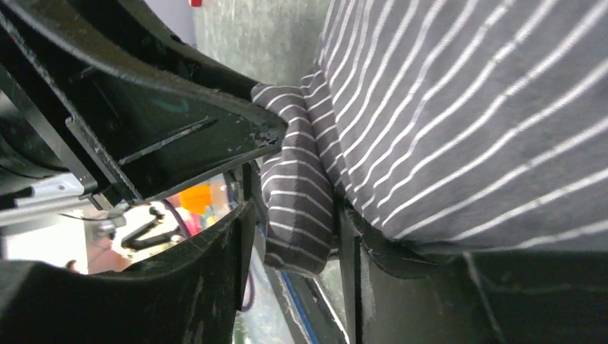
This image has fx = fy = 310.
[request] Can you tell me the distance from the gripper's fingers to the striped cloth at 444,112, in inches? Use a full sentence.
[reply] The straight-line distance between the gripper tips and the striped cloth at 444,112 is 3.4 inches.
